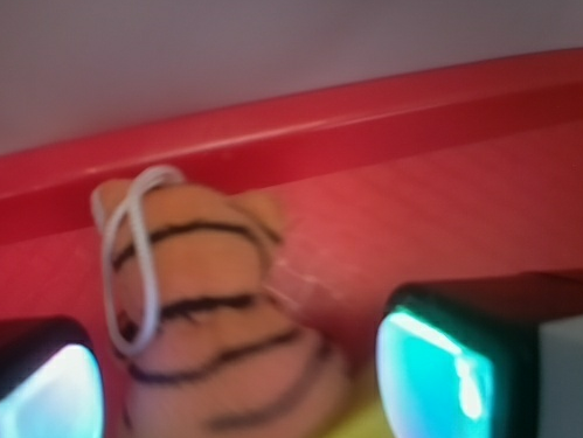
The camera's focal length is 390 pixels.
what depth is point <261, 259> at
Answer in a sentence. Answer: Point <261, 259> sits about 0.077 m away.
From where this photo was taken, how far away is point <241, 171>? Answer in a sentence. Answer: The depth is 0.102 m.
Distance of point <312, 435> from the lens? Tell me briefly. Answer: Depth: 0.070 m.
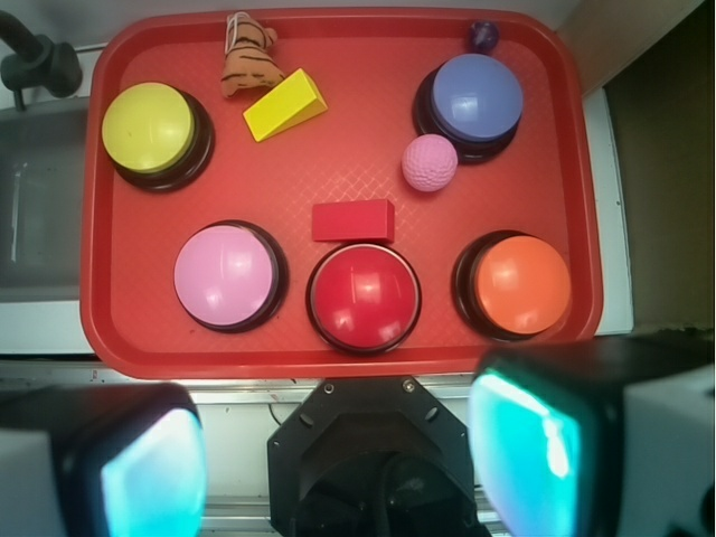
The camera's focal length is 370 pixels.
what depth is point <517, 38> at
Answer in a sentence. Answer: Point <517, 38> sits about 0.310 m away.
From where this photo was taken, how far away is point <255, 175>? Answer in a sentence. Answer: The depth is 0.299 m.
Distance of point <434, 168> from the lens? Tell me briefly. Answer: Depth: 0.269 m.
